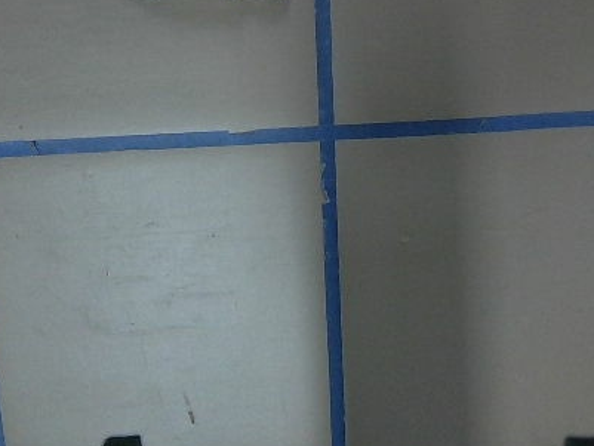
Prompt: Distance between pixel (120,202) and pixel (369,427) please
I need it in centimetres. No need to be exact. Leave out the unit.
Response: 24

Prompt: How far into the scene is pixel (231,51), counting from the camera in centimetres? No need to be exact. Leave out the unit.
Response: 44

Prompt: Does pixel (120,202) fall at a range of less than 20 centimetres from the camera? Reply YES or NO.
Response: NO

